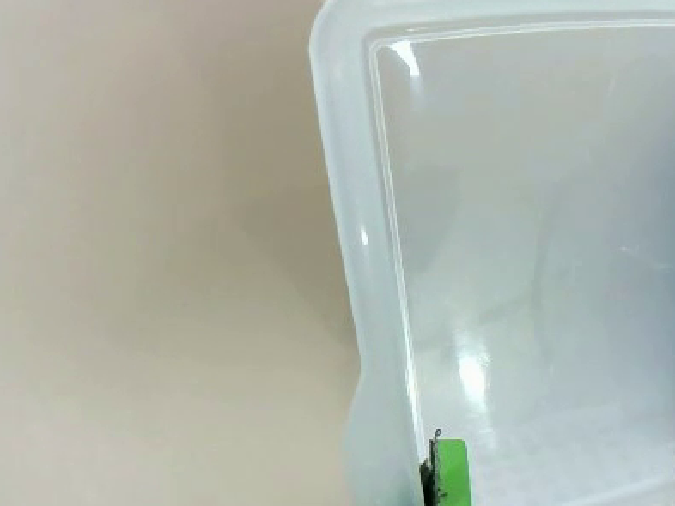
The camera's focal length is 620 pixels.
Question: Checking: how far is the spot at (103,179) from my camera right now in m?
Answer: 0.24 meters

Question: Give me the depth of the spot at (54,107). Report lengths in m.
Answer: 0.23 meters

Question: how far away is the spot at (579,498) from the camera in this shot
Report lengths in m.
Answer: 0.23 meters

Question: Find the difference in distance from the camera, the spot at (95,349) versus the spot at (574,285). Report lengths in m.
Answer: 0.08 meters

